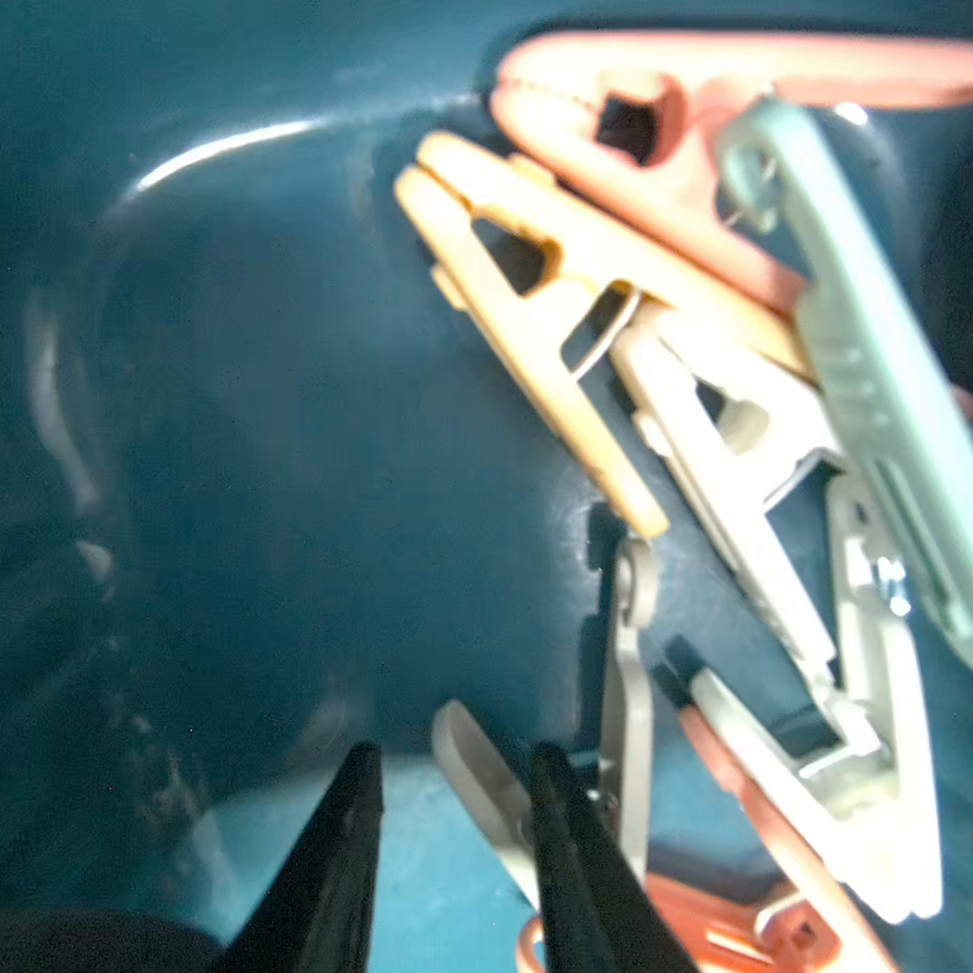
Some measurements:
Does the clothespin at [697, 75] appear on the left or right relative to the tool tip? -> right
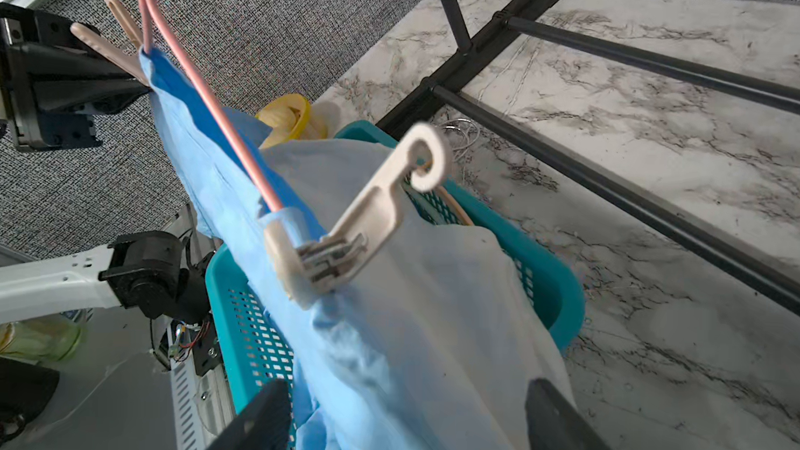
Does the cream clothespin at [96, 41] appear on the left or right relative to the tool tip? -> left
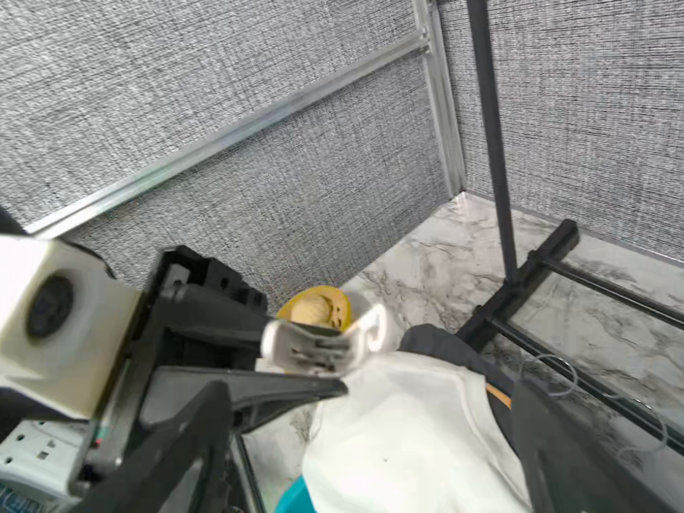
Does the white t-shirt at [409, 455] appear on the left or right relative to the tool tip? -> right
